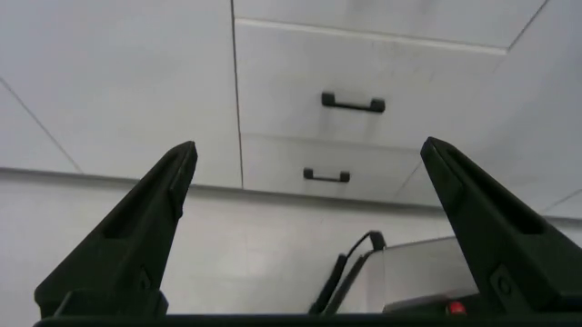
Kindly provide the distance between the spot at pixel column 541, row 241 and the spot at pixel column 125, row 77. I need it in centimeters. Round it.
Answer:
Measured in 3D, the distance from the spot at pixel column 541, row 241 to the spot at pixel column 125, row 77 is 51 centimeters.
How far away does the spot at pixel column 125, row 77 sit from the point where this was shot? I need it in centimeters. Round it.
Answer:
The spot at pixel column 125, row 77 has a depth from the camera of 45 centimeters.
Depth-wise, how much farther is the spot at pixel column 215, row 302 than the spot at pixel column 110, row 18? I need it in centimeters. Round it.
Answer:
The additional distance from the camera to the spot at pixel column 215, row 302, beyond the spot at pixel column 110, row 18, is 27 centimeters.
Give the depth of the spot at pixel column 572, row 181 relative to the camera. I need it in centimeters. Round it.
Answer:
The spot at pixel column 572, row 181 appears at a camera distance of 62 centimeters.
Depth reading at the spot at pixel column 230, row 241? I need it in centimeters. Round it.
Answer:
From the lens, the spot at pixel column 230, row 241 is about 71 centimeters away.
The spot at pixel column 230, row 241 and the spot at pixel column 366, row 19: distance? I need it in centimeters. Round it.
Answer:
The 3D distance between the spot at pixel column 230, row 241 and the spot at pixel column 366, row 19 comes to 55 centimeters.
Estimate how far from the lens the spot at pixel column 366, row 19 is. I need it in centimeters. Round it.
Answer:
Along the camera's viewing axis, the spot at pixel column 366, row 19 is 38 centimeters out.
